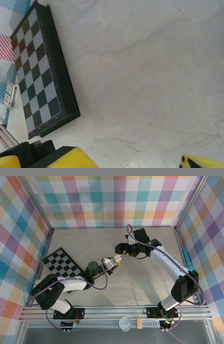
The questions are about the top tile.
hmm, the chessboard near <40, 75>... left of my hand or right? Left.
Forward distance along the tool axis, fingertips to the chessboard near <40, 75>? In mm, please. About 372mm.
